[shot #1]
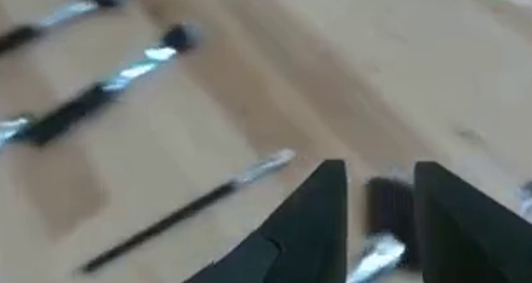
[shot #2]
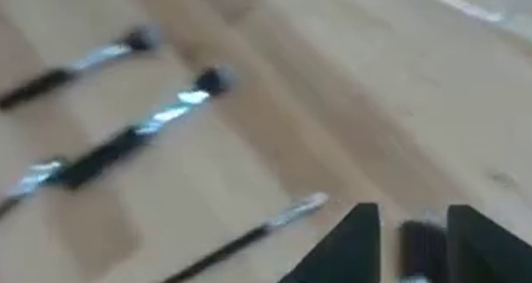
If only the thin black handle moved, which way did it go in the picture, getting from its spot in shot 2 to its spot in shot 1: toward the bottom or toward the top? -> Toward the top.
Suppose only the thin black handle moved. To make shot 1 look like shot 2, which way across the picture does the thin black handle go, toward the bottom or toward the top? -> Toward the bottom.
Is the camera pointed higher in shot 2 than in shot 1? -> Yes.
